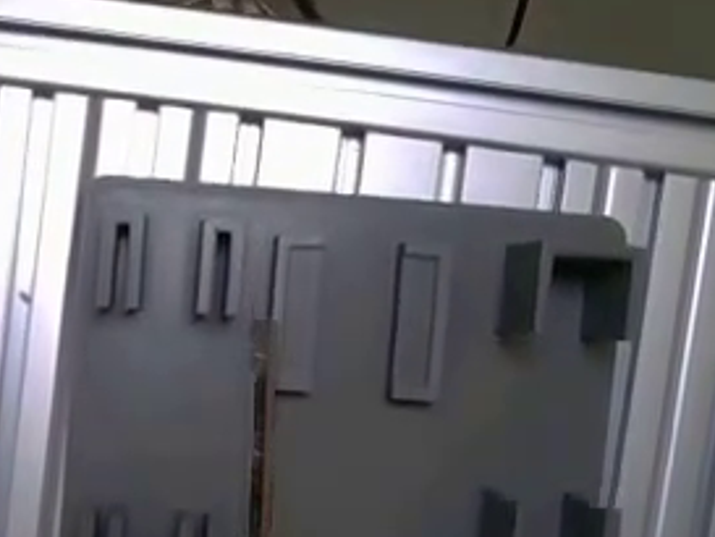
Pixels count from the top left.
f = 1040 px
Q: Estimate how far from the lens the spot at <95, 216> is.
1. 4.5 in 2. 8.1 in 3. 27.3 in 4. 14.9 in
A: 4
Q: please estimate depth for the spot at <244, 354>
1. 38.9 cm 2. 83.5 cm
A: 1
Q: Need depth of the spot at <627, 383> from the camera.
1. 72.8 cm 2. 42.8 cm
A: 2
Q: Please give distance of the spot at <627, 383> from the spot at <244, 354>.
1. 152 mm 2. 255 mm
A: 1
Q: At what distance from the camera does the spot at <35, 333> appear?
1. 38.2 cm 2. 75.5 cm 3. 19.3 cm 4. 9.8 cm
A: 1
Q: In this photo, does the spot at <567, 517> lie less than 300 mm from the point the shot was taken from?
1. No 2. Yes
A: 1
